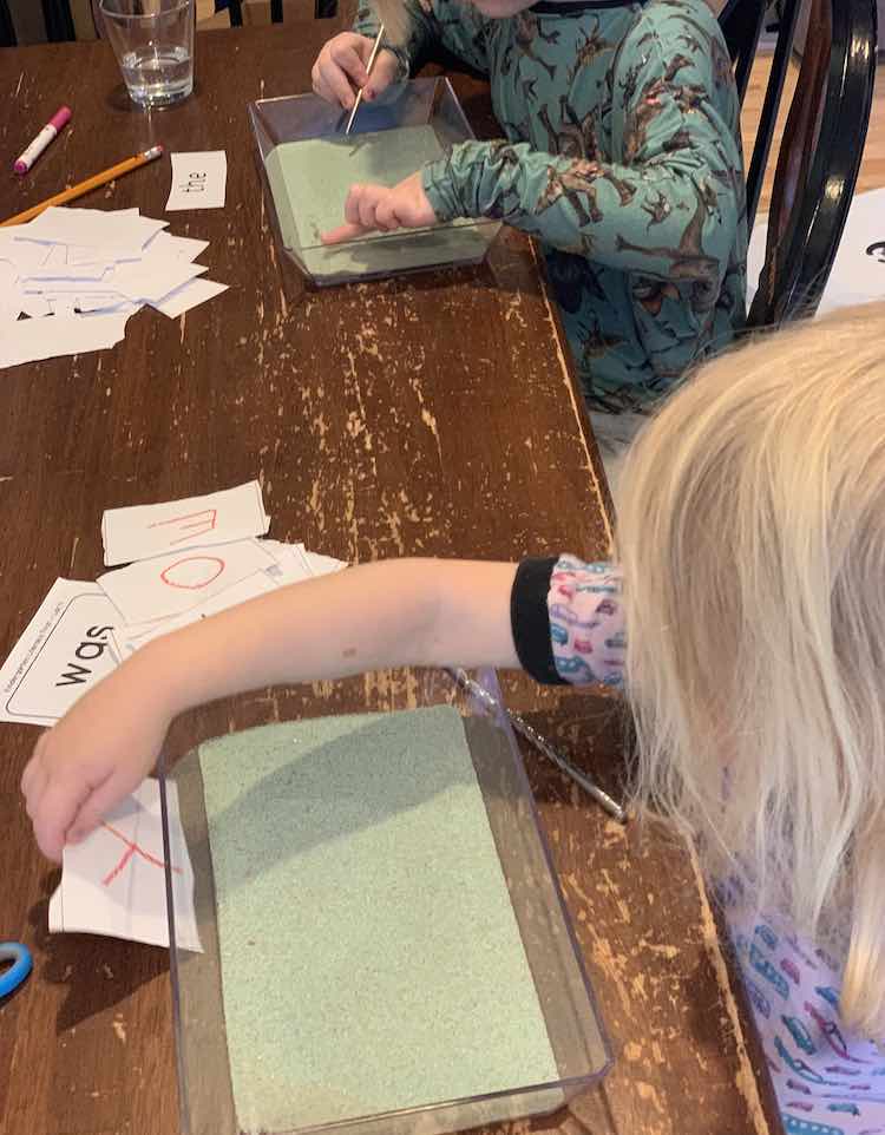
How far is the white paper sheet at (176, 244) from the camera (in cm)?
118.7
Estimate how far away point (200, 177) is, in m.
1.28
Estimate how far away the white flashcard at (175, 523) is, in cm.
89.2
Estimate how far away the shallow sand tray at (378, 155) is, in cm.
126.7
